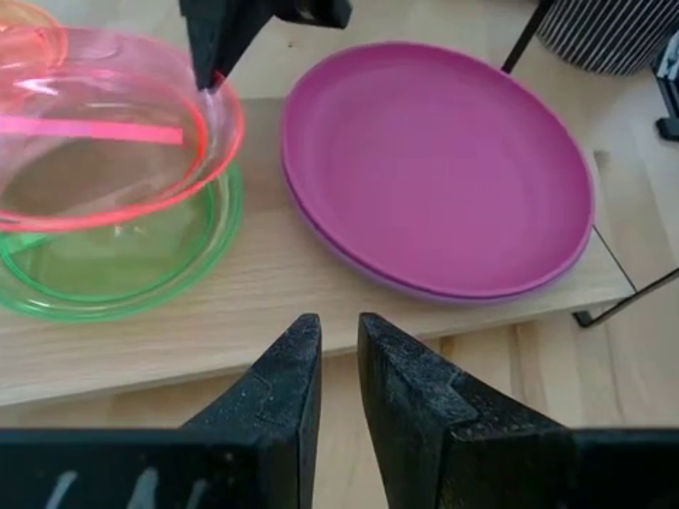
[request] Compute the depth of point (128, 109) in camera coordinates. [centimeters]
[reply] Depth: 28.2 centimeters.
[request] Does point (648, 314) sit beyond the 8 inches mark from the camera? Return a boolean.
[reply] true
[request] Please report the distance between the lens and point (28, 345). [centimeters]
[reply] Maybe 21.7 centimeters.
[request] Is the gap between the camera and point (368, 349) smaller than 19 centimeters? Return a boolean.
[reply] true
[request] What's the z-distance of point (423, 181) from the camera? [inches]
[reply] I'd say 11.8 inches.
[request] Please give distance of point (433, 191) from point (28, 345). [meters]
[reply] Straight line: 0.245 meters.
